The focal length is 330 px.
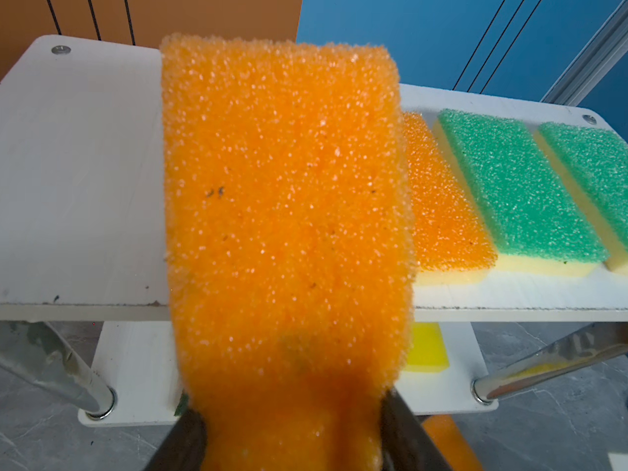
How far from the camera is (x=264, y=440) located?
83mm

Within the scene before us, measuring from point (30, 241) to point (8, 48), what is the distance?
1.099 ft

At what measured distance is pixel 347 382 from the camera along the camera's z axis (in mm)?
87

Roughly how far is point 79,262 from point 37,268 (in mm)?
16

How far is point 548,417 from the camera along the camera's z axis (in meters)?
0.54

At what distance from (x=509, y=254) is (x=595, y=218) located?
0.09 m

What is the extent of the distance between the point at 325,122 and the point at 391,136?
0.062 ft

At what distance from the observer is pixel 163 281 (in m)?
0.15

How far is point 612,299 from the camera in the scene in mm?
204

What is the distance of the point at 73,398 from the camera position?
0.29 meters

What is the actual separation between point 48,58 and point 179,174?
222 millimetres

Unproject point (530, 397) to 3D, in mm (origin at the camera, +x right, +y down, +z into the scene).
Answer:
(331, 231, 549)

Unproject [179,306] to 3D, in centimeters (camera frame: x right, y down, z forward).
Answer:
(-3.3, 1.6, 8.0)

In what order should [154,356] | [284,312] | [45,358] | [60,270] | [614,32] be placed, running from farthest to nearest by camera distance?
[614,32] → [154,356] → [45,358] → [60,270] → [284,312]

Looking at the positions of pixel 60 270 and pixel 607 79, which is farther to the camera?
pixel 607 79

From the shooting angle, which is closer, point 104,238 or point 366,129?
point 366,129

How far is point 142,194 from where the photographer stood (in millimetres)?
171

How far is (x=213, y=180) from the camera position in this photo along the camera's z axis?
8.4 centimetres

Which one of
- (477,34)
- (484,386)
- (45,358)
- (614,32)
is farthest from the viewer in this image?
(614,32)

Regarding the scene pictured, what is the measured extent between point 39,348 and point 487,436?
548mm

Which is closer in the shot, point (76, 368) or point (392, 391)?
point (392, 391)

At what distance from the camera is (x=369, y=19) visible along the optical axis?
45.0 cm

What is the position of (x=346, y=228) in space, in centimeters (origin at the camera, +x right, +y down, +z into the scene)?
(0.8, -0.2, 8.9)
